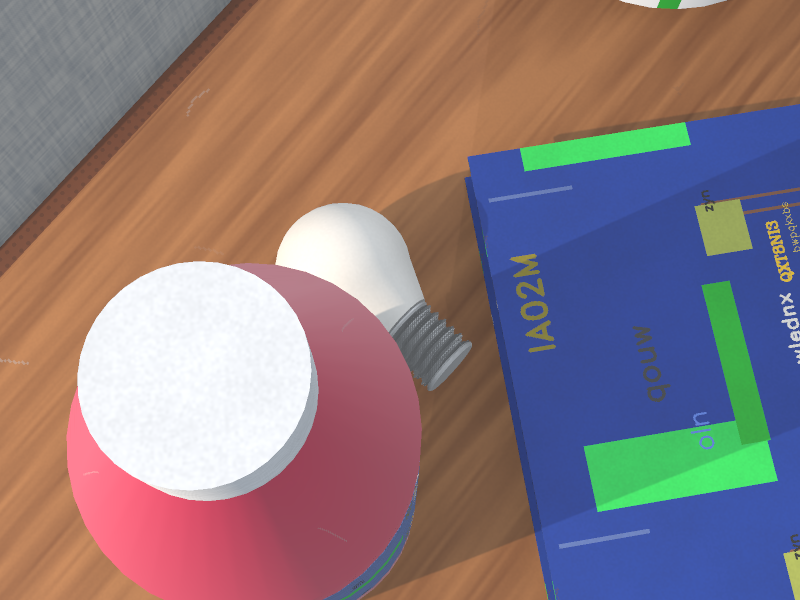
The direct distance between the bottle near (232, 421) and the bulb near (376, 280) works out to fourteen centimetres.
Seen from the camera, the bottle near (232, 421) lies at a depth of fourteen centimetres.
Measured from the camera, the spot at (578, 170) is thirty centimetres away.
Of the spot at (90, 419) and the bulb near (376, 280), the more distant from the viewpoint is the bulb near (376, 280).
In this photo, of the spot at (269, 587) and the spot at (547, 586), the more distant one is the spot at (547, 586).
